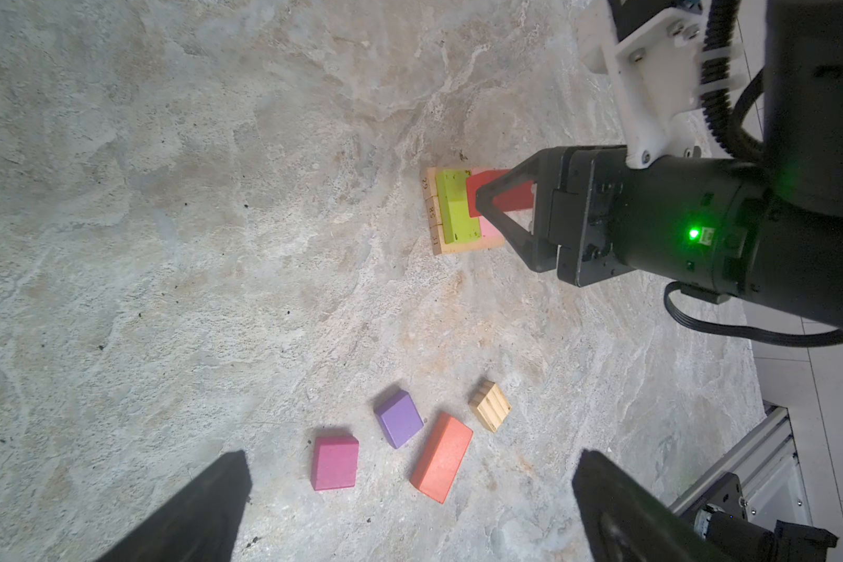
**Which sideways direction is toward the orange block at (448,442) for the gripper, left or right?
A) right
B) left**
A

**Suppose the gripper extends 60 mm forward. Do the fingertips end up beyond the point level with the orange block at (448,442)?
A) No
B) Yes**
A

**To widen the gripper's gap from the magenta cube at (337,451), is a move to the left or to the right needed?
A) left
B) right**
B

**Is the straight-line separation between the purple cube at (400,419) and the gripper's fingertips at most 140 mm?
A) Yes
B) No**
B

